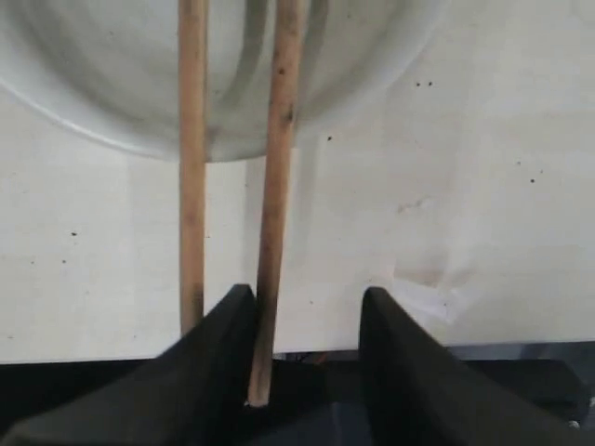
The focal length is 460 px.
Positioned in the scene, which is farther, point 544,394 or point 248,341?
point 544,394

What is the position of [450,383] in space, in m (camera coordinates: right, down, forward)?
(0.025, 0.028, 0.074)

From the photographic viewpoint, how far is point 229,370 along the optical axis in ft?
0.28

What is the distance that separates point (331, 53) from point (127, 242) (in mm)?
106

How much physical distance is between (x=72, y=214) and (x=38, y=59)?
0.07m

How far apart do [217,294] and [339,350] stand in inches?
2.45

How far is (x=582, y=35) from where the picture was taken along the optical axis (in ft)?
0.56

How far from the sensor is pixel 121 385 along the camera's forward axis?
70 millimetres

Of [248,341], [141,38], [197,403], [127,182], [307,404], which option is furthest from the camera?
[307,404]

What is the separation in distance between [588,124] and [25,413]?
0.27 meters

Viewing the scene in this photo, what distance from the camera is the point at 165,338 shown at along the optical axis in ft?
0.64

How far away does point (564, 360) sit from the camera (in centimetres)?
22.8

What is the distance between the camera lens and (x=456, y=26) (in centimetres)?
16.5

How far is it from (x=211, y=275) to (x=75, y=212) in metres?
0.06

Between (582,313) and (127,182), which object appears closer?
(127,182)

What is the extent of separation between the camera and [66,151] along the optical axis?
16.5cm

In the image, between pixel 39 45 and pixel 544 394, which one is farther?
pixel 544 394

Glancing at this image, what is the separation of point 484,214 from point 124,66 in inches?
5.84

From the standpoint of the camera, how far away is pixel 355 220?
187 millimetres

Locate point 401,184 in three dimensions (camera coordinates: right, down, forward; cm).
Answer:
(4.2, -0.8, 18.4)

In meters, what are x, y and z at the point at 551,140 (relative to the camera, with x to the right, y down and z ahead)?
(0.102, -0.026, 0.185)

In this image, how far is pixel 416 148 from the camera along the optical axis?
7.06 inches

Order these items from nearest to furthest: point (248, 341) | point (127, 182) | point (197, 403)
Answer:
point (197, 403)
point (248, 341)
point (127, 182)
